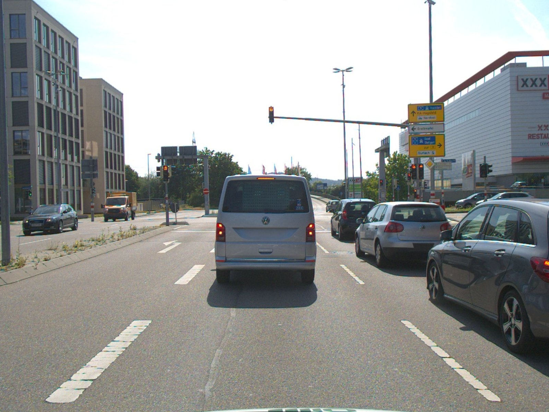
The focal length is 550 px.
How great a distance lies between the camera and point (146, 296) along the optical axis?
29.2 ft

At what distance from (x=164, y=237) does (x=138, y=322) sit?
1571cm

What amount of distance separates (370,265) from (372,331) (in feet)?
21.5

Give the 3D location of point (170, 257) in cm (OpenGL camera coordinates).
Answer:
(-280, -131, -1492)

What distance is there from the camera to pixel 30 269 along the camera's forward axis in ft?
37.0

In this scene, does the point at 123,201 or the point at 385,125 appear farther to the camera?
the point at 123,201

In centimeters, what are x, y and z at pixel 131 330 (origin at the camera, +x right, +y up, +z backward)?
(-169, -140, -659)

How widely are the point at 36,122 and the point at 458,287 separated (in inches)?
2823

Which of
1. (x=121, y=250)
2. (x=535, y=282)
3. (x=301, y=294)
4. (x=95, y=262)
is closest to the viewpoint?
(x=535, y=282)

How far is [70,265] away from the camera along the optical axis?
13.0m

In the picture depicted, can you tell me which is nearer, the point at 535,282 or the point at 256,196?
the point at 535,282

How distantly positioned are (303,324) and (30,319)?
11.6ft

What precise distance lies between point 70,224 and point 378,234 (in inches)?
875

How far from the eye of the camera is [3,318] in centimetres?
730

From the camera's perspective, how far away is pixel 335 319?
7252 mm

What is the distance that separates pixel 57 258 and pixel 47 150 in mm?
66735

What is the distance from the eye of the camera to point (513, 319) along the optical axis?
569 centimetres

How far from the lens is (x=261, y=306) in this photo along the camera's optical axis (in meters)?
8.23

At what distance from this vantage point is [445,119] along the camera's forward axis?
30156 mm

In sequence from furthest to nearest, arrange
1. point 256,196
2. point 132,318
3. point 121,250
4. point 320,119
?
point 320,119
point 121,250
point 256,196
point 132,318

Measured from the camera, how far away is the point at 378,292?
30.1ft

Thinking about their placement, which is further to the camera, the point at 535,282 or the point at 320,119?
the point at 320,119

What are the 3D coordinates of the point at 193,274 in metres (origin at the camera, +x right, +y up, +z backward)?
(-1.68, -1.35, -11.44)
